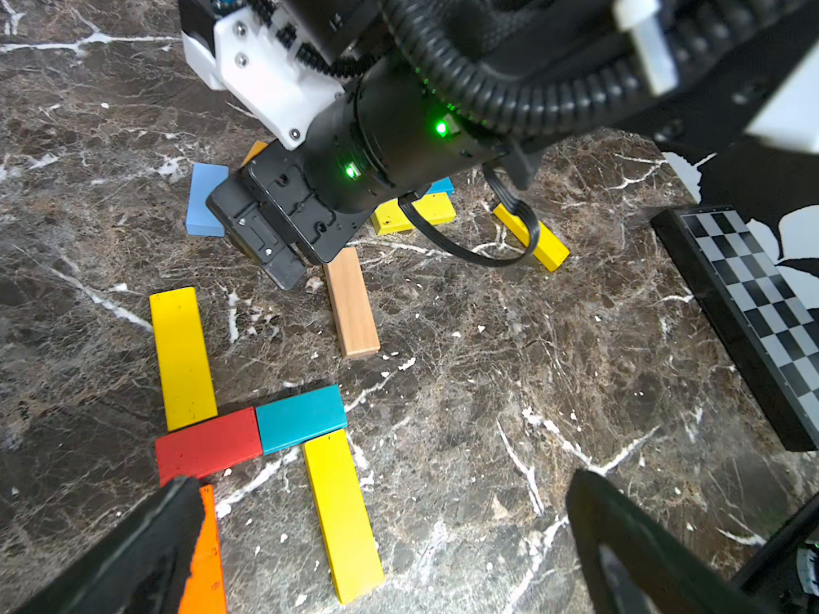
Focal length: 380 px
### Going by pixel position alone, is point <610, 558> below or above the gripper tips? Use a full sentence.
In the photo, point <610, 558> is below the gripper tips.

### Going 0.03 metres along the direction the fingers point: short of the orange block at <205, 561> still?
yes

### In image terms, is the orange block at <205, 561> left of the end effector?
yes

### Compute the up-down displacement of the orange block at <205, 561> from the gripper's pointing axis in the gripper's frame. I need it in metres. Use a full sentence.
Relative to where the jaws point in the wrist view, the orange block at <205, 561> is 0.149 metres down.

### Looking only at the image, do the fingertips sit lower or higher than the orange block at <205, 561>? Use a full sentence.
The fingertips are higher in the image.

